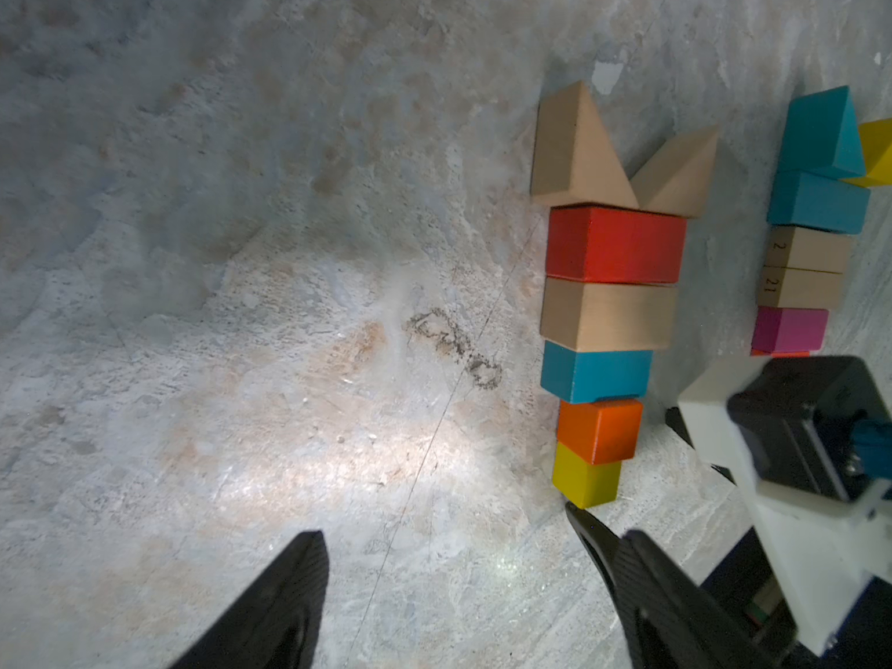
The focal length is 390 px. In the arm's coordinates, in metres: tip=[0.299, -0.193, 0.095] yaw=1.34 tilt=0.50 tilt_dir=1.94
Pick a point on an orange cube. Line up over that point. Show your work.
Orange cube: pixel (600, 428)
Where the gripper would land: (388, 413)
Offset right in the image ≈ 0.097 m
Offset up in the image ≈ -0.014 m
Image right, in the arm's axes = (cos(yaw), sin(yaw)) = (cos(1.34), sin(1.34)) = (0.229, 0.973)
Image up, in the arm's axes = (-sin(yaw), cos(yaw)) = (-0.973, 0.229)
Move = offset right × image right + offset up × image up = 0.097 × (0.229, 0.973) + (-0.014) × (-0.973, 0.229) = (0.036, 0.091) m
Target = tip + move = (0.299, -0.193) + (0.036, 0.091) = (0.335, -0.102) m
Distance to move = √(0.036² + 0.091²) = 0.098 m
Already lined up (within 0.02 m)? 0.098 ≥ 0.02, so no
